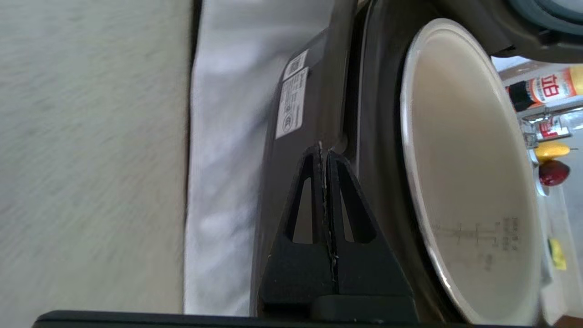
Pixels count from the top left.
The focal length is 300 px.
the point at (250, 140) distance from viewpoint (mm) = 308
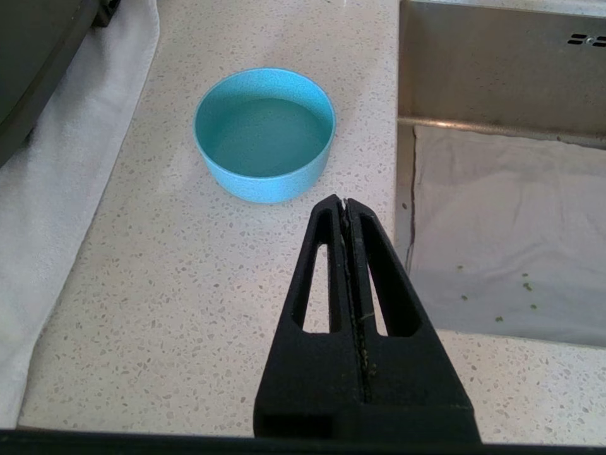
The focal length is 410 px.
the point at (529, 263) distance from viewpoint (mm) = 394
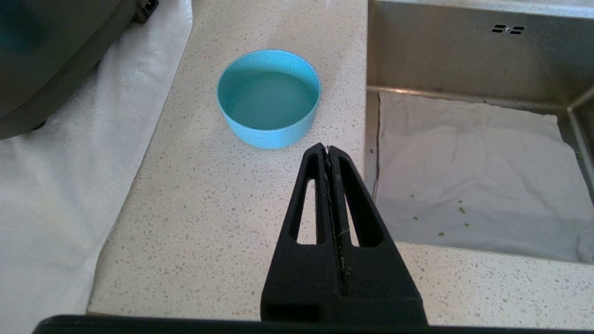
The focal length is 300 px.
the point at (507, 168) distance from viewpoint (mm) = 425
